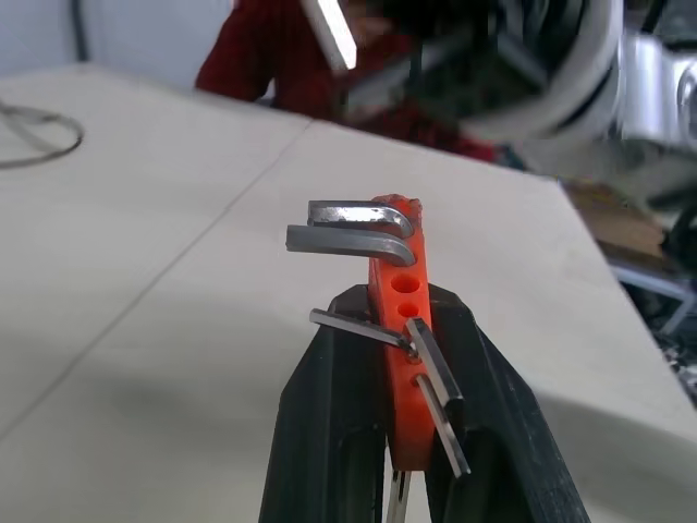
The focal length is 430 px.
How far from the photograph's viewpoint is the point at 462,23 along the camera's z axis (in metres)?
0.124

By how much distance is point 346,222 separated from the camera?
0.259ft

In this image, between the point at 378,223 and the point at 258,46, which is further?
the point at 258,46

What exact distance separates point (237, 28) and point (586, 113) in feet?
2.632

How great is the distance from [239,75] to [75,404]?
2.485 ft

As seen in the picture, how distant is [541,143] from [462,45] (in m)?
0.060

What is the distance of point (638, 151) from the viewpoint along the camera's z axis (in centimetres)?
17.5

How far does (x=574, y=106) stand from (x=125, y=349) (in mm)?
249

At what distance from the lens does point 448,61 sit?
0.126 meters

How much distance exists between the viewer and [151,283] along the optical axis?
295 millimetres

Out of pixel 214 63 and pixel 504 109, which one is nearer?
pixel 504 109

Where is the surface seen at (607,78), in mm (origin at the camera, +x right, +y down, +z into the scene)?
(87, -63, 144)

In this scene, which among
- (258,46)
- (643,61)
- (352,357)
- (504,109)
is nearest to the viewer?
(352,357)

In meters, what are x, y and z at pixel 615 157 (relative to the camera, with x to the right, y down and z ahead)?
(0.110, -0.044, 0.176)

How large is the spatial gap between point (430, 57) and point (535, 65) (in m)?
0.031

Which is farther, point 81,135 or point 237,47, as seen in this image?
point 237,47

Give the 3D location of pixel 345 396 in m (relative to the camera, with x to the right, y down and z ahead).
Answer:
(0.000, 0.019, 0.061)

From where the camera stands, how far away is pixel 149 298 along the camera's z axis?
283 mm

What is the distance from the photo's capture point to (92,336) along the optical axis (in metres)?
0.249

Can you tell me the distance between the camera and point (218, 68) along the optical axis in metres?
0.828

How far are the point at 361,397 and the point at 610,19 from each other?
5.29 inches

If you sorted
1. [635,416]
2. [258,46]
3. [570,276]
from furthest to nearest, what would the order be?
1. [258,46]
2. [570,276]
3. [635,416]

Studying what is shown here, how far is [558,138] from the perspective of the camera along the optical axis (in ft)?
0.522
